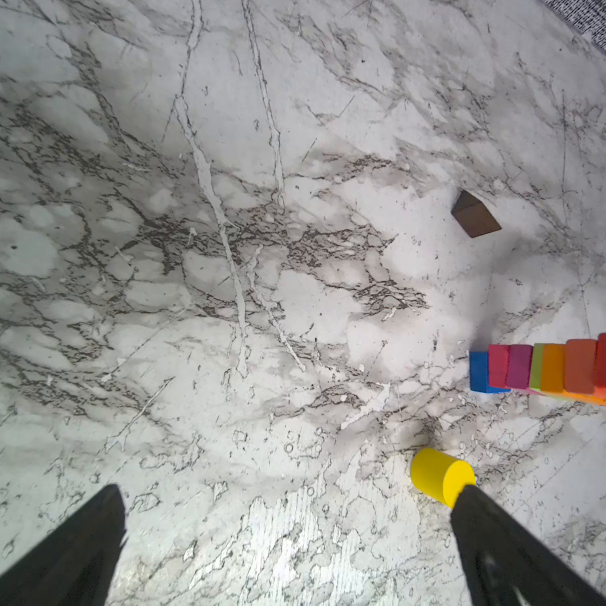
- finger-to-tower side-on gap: 20.1 cm
